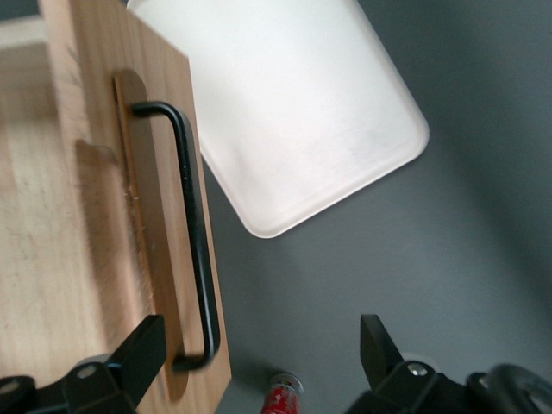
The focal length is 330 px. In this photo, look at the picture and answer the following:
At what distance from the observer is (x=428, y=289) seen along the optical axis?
45.5 centimetres

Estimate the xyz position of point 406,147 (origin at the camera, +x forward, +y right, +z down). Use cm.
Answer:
(43.6, 16.7, -8.0)

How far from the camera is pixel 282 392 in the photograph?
462mm

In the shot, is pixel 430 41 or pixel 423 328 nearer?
pixel 430 41

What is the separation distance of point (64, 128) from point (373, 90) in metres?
0.386

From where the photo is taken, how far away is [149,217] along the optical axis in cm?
17.2

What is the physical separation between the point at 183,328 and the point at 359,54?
39.5cm

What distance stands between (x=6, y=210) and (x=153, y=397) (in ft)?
0.673

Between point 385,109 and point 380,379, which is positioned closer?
point 380,379

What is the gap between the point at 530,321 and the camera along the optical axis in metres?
0.439

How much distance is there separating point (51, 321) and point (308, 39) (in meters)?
0.422

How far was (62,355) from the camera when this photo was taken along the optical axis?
0.259 m

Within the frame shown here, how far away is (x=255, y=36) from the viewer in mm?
449

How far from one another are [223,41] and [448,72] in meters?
0.298

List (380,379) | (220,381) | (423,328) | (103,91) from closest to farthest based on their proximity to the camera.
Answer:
(380,379)
(103,91)
(220,381)
(423,328)

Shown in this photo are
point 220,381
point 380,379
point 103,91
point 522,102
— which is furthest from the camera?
point 522,102

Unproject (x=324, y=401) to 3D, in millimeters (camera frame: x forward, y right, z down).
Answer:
(500, 68, 294)

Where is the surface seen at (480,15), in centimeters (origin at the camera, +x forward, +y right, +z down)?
(40.4, 24.7, -23.6)

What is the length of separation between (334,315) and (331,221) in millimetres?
138

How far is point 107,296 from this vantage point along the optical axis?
0.143 meters

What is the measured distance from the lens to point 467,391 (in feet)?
0.303

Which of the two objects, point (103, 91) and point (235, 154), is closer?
point (103, 91)

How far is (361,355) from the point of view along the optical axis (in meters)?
0.135
